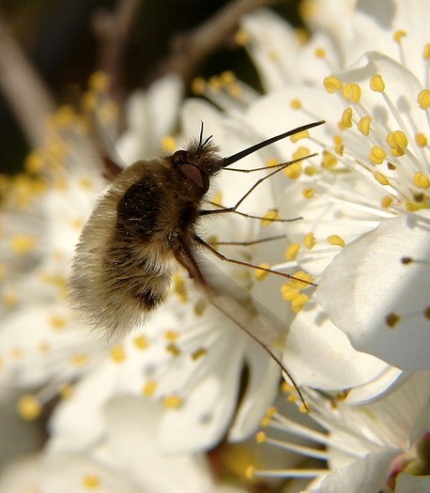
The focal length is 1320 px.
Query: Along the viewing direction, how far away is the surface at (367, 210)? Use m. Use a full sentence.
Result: The distance between the lens and the surface at (367, 210) is 0.076m.
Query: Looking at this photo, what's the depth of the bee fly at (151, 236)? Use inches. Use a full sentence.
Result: The distance between the lens and the bee fly at (151, 236) is 2.9in.
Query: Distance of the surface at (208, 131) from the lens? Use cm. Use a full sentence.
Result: Relative to the camera, the surface at (208, 131) sits at a depth of 8.5cm.
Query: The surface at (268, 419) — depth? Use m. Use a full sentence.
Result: The surface at (268, 419) sits 0.080m from the camera.
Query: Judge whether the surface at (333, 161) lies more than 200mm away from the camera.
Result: no
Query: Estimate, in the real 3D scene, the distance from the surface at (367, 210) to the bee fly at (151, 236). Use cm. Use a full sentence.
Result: A string stretched from the surface at (367, 210) to the bee fly at (151, 236) would measure 1.3cm.
